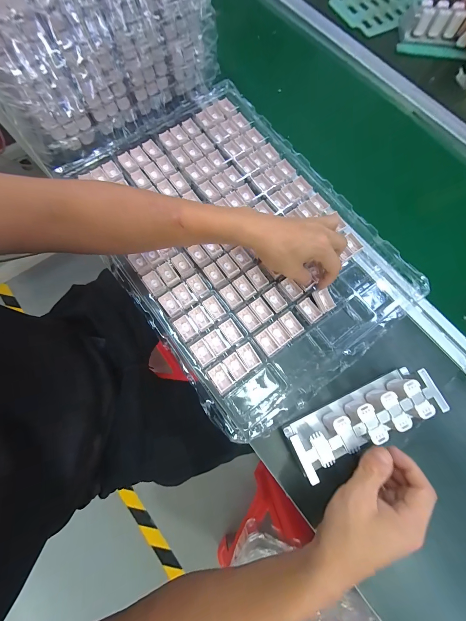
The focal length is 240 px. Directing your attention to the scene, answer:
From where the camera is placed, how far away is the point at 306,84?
622 millimetres

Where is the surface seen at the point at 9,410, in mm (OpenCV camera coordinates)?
(-200, 90, 217)

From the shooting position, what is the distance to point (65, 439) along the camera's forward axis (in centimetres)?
26.5

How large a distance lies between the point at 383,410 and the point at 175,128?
547 millimetres

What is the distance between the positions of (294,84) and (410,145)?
42.2 cm

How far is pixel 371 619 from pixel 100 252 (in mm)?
707

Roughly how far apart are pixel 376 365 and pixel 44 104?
1.974ft

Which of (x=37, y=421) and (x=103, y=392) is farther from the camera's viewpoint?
(x=103, y=392)

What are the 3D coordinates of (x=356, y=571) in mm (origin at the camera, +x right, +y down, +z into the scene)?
(112, 237, 219)

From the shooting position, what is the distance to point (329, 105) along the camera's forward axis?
649 mm

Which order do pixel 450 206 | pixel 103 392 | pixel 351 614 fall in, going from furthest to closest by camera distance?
pixel 450 206, pixel 351 614, pixel 103 392

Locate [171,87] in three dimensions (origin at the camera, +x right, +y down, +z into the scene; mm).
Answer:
(-113, -406, 440)

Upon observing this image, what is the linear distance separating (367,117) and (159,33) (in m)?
0.606

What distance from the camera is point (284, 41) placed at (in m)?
0.543

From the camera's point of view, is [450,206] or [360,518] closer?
[360,518]

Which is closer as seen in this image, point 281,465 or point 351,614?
point 281,465

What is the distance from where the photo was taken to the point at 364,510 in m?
0.233

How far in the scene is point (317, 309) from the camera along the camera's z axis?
35.8 cm

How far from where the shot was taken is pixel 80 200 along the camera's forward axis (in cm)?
24.1

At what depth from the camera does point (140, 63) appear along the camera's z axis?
0.381 metres

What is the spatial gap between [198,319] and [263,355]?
0.107 m

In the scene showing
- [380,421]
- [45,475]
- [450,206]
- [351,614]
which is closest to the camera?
[45,475]

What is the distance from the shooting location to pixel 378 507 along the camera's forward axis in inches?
9.32
